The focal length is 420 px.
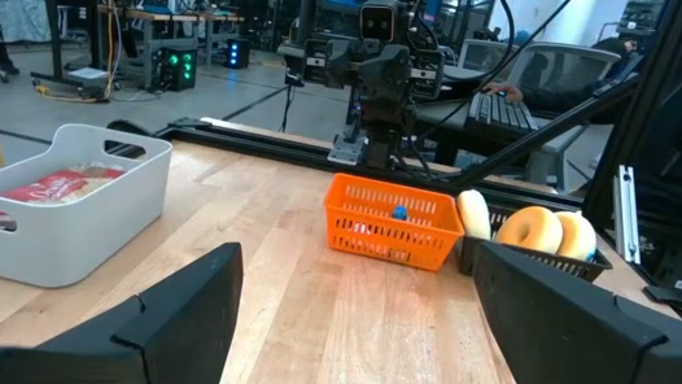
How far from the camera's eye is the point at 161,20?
4400 mm

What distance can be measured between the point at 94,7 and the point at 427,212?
449.4 centimetres

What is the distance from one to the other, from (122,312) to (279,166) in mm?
637

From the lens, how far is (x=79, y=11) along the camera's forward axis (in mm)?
4151

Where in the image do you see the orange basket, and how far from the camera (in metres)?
(368,247), 0.472 metres

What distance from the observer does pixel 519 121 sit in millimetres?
918

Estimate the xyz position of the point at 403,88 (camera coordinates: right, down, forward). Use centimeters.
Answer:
(7.5, -12.5, 50.9)

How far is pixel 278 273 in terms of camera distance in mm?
422

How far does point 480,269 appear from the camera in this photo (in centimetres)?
10.8

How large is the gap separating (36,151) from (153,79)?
214.0 centimetres

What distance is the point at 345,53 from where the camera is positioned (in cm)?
51.4

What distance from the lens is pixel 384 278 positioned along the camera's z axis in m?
0.447

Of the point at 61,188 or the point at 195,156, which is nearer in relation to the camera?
the point at 61,188

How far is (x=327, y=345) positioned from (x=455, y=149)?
740 millimetres

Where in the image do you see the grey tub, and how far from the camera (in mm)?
(70, 226), 321 mm

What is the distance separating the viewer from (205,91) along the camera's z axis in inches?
185.79

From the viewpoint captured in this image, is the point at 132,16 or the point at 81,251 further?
the point at 132,16

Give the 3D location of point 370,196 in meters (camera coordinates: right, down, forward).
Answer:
(0.037, 0.006, 0.553)

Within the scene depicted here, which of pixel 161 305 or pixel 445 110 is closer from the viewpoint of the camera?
pixel 161 305
